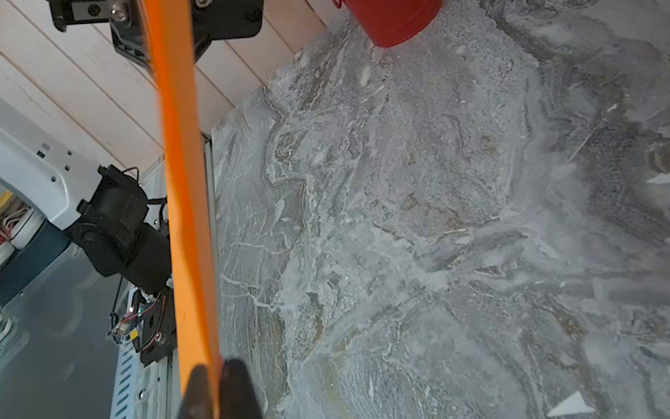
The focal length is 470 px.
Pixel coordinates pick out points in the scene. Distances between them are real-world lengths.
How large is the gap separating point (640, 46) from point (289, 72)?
44.0 cm

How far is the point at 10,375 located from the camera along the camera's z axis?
0.697m

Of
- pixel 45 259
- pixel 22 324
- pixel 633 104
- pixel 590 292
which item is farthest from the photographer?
pixel 45 259

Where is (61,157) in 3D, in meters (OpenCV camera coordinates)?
(-0.276, -0.046, 0.429)

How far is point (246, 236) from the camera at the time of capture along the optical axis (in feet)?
1.766

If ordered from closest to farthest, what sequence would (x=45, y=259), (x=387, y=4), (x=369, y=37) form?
(x=387, y=4) → (x=369, y=37) → (x=45, y=259)

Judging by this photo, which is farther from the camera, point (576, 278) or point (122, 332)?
point (122, 332)

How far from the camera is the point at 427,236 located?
39.6 centimetres

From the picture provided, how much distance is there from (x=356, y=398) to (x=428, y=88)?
0.278m

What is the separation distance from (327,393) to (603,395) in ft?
0.541

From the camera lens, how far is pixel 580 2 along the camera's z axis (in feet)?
1.429

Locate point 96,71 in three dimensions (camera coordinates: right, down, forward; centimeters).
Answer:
(-40.0, -21.3, 70.7)

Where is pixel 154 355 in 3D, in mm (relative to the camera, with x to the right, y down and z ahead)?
(-193, 143, 499)

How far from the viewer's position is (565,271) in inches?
12.84

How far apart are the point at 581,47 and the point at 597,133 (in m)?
0.087

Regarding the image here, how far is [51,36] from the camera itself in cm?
65.5

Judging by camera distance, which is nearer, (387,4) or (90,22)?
(90,22)

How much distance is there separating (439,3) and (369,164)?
21.3 cm

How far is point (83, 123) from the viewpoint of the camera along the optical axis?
29.39 inches

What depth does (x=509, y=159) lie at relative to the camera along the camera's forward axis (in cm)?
39.2

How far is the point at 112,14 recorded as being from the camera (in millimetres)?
183

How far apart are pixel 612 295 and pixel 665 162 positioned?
0.276ft

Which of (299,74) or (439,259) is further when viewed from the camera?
(299,74)
